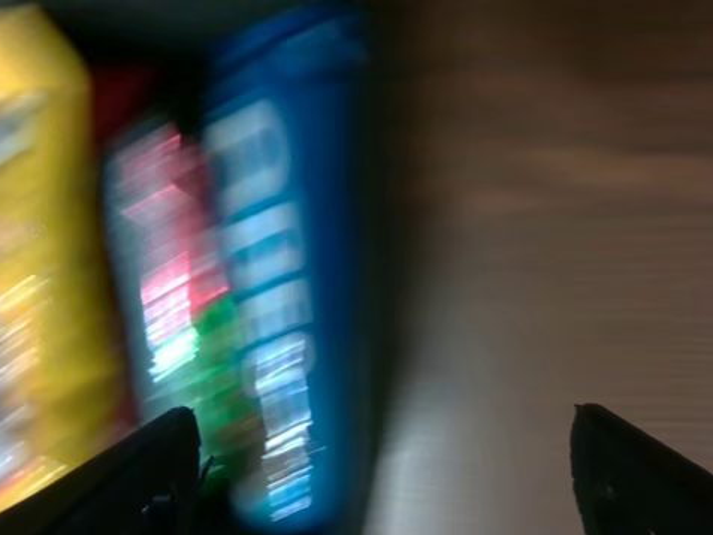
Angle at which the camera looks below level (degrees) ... 74
